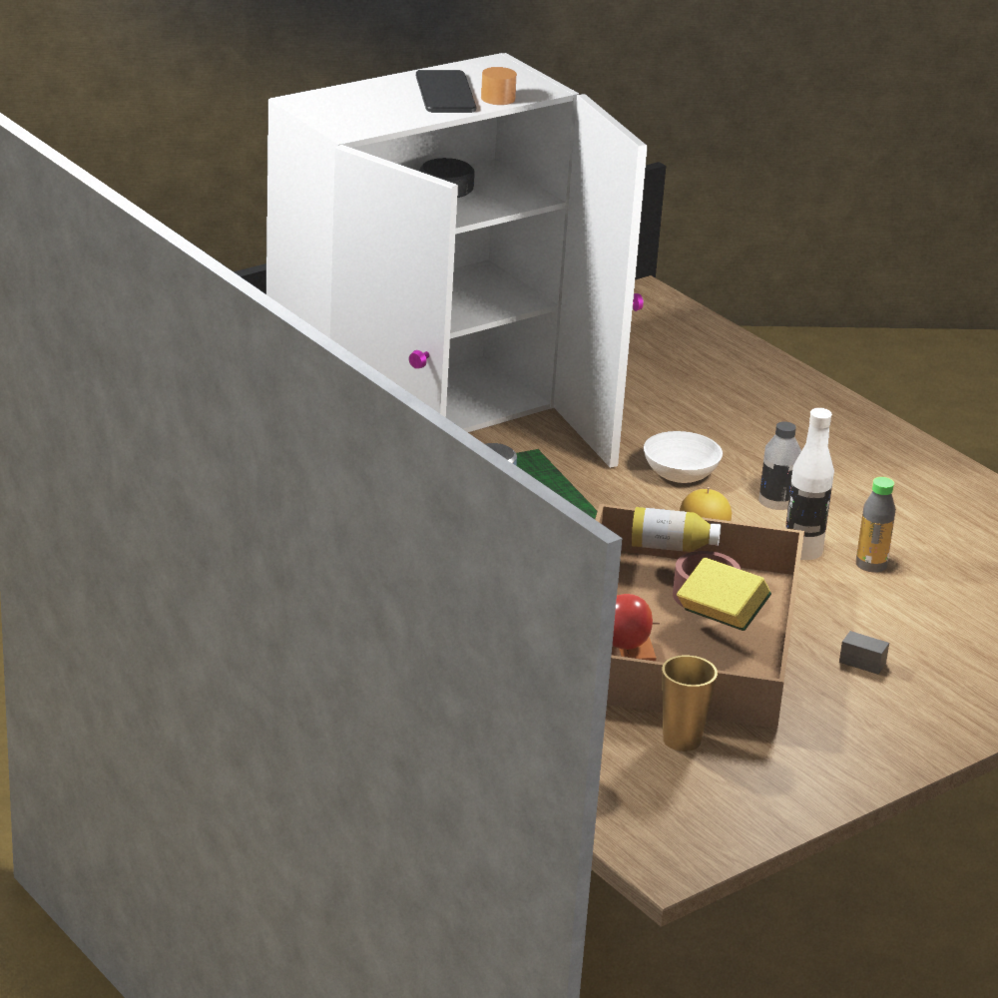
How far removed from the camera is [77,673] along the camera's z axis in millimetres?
3936

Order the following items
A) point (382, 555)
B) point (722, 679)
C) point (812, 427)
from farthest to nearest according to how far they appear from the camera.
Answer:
point (812, 427) → point (722, 679) → point (382, 555)

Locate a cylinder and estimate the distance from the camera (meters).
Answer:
(498, 86), 3.865 meters

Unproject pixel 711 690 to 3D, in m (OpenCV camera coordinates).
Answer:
(0.275, 0.248, 3.363)

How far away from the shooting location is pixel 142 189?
6.051 m

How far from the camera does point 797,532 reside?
3.759 m

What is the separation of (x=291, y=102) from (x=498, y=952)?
1.366 metres

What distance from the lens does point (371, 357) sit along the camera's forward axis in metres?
3.822

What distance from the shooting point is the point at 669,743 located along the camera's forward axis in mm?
3408

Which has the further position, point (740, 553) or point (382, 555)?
point (740, 553)

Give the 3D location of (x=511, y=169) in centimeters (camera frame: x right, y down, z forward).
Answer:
(2.0, -52.4, 412.3)

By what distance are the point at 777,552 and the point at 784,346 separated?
2.549 m

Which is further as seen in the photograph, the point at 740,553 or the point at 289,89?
the point at 289,89

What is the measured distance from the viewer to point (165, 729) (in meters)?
3.740

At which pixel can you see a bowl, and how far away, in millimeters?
[682,455], 4077 millimeters

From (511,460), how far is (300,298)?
0.418 metres

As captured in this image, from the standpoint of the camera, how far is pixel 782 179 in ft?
20.244

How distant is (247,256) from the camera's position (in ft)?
20.210

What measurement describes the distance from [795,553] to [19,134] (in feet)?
4.123
